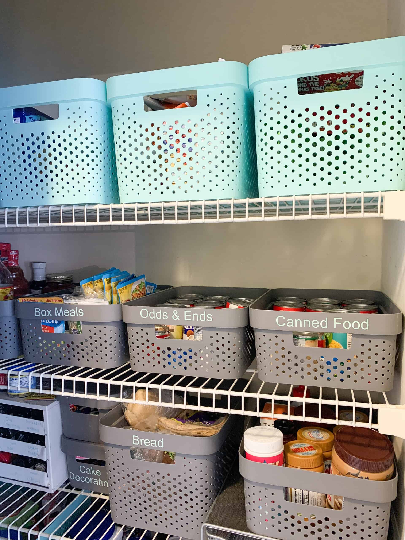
Operator: Estimate depth: the white plastic container lid seen at (263, 441). Give it in centimetres. Digits only.
Robot: 111.2
Operator: How far are the gray plastic storage basket seen at (187, 354) and the point at (233, 102) from each other? Give it in centimetres. Digits only.
Robot: 48.3
Operator: How far does the mint green plastic basket seen at (184, 135) lie from the point of view of this shot? Give it in centimetres. Digits only.
Robot: 112.0
Operator: Quick one: depth of the gray plastic storage basket seen at (187, 354)? Give it in centimetres. Digits only.
Robot: 118.4
Operator: Say the depth of the point at (335, 380). Give it in centimetres. Digits only.
Robot: 109.5
Operator: Give the depth of the point at (265, 188) relative to the camera. Give it in centimetres. Digits only.
Robot: 108.8
Operator: Find the depth of the point at (61, 137). Give it in centimetres. Digits only.
Robot: 117.4
